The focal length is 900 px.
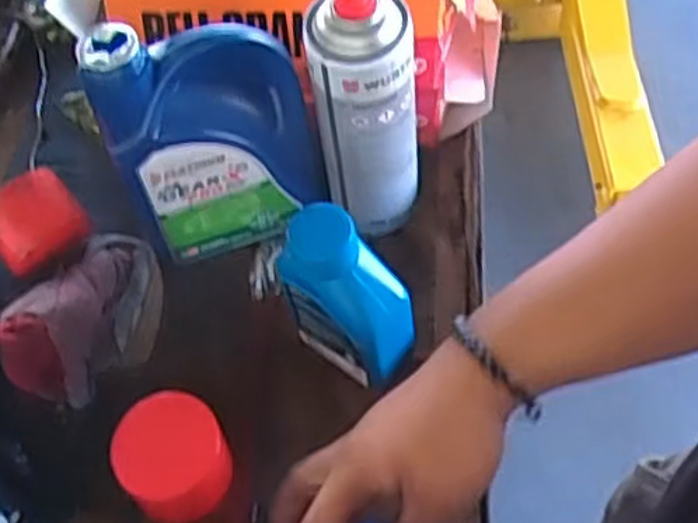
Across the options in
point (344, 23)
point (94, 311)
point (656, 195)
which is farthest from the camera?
point (94, 311)

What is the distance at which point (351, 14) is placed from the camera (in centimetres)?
49.7

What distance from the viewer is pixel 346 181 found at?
60.4 centimetres

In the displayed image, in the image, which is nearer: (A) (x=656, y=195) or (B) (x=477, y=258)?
(A) (x=656, y=195)

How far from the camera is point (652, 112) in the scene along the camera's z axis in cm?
155.4

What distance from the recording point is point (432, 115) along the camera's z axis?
2.163ft

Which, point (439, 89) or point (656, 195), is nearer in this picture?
point (656, 195)

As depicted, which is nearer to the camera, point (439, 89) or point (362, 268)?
point (362, 268)

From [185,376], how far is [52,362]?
9.3 cm

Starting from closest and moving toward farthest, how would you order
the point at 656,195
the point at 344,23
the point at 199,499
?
1. the point at 656,195
2. the point at 344,23
3. the point at 199,499

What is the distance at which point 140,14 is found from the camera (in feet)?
1.969

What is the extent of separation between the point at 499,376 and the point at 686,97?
129.4 centimetres

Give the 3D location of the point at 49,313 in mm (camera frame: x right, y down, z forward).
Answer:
(-191, 32, 583)

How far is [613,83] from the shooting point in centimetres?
154.0

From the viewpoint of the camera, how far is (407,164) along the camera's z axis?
1.988ft

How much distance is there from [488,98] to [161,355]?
29.3cm

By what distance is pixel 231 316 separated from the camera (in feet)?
2.127

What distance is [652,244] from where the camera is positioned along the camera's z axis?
0.428 m

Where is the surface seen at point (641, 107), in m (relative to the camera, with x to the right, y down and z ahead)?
(0.506, -0.267, 1.533)

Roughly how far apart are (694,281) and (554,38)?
56.78 inches

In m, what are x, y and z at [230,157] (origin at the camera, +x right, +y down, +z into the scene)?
(-0.076, -0.067, 0.575)

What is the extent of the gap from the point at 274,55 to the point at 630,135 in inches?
43.40

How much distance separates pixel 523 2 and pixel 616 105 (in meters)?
0.331
